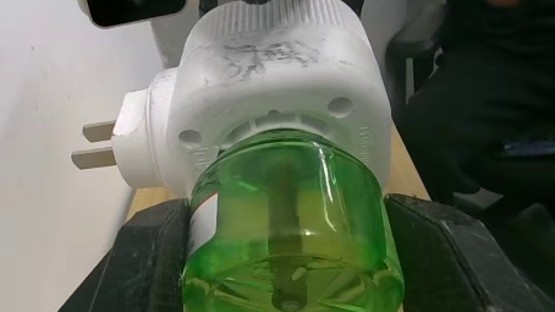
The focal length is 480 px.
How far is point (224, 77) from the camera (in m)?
0.098
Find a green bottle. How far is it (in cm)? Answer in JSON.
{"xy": [292, 252], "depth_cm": 7.5}
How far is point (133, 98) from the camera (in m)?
0.126
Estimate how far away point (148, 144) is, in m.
0.120
